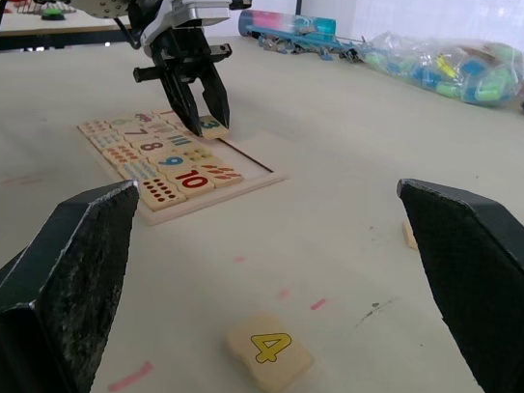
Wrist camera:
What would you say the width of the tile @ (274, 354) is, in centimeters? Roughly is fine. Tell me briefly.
Looks like 4 cm.

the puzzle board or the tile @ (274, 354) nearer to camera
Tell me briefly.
The tile, it seems.

